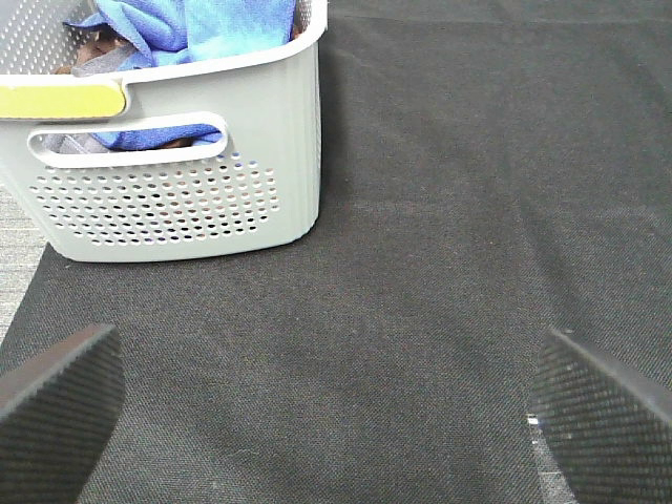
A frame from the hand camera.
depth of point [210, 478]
~13.3 in
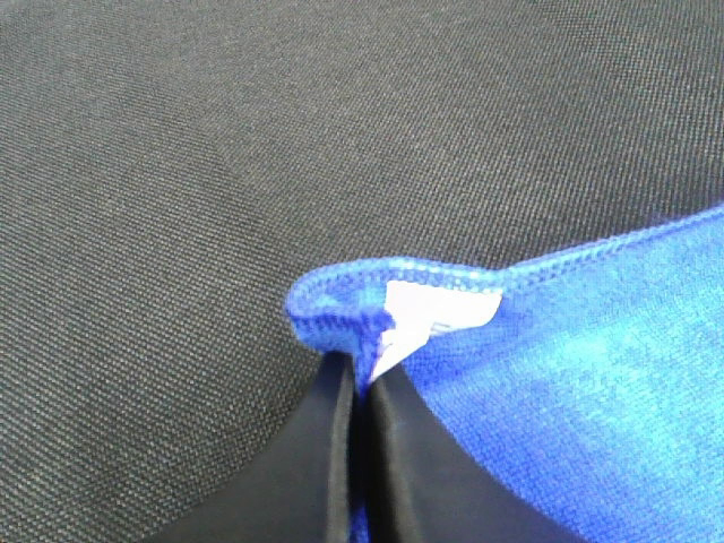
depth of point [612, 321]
~6.5 in
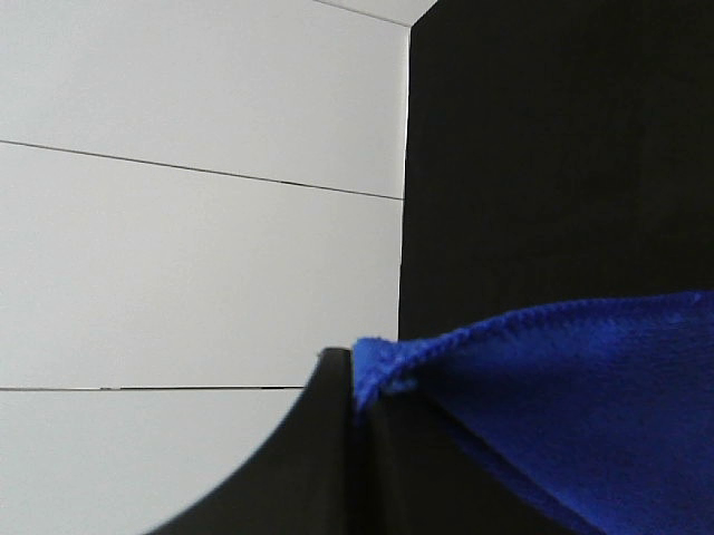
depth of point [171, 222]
~39.0 in
